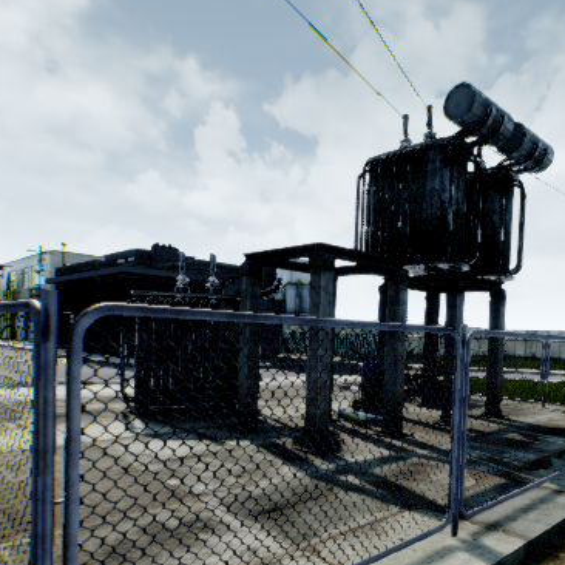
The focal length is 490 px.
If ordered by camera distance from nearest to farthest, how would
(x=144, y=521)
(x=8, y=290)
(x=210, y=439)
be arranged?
(x=144, y=521) → (x=210, y=439) → (x=8, y=290)

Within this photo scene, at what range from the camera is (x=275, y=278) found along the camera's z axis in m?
12.2

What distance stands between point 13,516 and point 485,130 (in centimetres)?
1106

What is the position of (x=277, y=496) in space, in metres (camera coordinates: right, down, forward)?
(-0.06, 2.71, 6.01)

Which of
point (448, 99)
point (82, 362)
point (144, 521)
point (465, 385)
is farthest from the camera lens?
point (448, 99)

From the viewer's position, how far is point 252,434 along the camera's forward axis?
32.3ft

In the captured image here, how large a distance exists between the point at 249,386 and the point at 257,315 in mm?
7140

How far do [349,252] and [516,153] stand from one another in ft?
19.8

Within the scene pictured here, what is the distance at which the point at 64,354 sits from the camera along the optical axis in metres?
38.0

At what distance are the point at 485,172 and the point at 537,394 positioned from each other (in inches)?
375

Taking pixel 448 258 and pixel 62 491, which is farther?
pixel 448 258

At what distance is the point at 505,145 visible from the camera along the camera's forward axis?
12.4 m

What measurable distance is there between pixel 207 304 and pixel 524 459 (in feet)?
26.2

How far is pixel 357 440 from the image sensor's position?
930 centimetres

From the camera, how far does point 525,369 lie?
3502 centimetres

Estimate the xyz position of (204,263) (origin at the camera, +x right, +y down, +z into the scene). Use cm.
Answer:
(-531, -114, 3748)

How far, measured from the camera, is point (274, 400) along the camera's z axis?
49.3ft

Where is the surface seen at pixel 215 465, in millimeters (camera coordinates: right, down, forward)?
(-1003, 2826, 7507)

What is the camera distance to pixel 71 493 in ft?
8.29

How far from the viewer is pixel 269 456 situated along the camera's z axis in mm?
8078

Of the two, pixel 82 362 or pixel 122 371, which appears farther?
pixel 122 371

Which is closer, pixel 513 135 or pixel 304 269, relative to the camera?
pixel 304 269

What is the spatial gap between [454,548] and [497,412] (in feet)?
29.6
